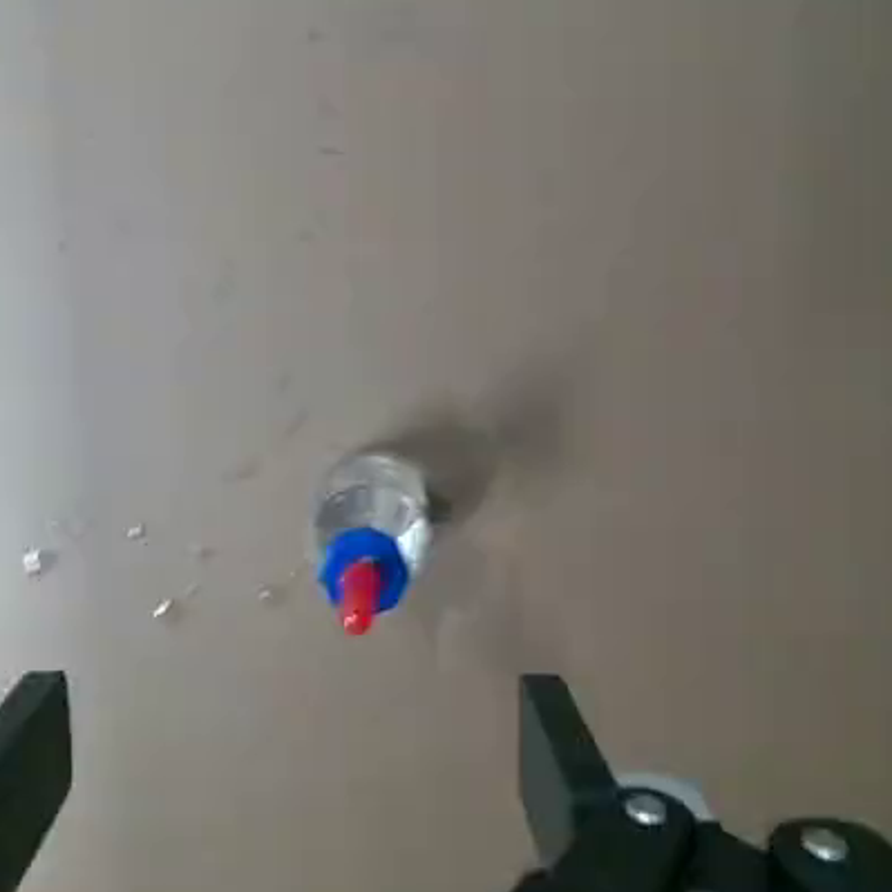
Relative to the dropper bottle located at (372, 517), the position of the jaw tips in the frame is lower.
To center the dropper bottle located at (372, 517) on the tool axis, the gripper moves 0.018 meters right and 0.024 meters down.
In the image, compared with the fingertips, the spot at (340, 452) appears higher.
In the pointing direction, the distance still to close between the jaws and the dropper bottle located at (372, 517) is 0.207 meters.
